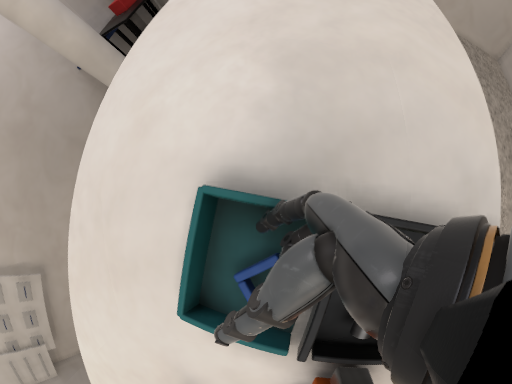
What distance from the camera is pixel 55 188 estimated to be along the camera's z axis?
50.09 inches

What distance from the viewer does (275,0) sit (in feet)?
1.016

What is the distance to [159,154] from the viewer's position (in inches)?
11.85

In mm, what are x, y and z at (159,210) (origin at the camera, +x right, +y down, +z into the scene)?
(-152, 29, 284)

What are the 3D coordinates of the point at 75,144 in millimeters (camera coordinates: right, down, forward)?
(-1933, -509, 1435)

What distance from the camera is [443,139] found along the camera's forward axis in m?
0.194

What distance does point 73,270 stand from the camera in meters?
0.340

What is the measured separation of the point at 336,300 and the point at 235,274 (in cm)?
12.8

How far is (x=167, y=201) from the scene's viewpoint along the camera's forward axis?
0.927 feet

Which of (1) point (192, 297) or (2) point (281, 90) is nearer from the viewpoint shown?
(1) point (192, 297)

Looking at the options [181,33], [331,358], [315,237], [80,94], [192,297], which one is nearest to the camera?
[315,237]

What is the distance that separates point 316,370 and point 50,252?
2.544 m

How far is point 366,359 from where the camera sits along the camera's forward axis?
0.146 metres

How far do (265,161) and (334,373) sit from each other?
30.7 cm

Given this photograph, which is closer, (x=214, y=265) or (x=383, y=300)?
(x=383, y=300)

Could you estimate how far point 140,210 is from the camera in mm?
295

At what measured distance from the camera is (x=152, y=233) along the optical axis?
28.2 cm

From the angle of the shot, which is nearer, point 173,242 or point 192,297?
point 192,297

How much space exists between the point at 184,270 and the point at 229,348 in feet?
0.486

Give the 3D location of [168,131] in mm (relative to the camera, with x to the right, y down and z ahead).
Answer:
(-150, -104, 304)

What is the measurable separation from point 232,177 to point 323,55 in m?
0.252

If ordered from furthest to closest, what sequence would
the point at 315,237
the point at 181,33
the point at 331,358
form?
the point at 181,33
the point at 331,358
the point at 315,237

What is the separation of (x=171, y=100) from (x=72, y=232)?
1.425 ft
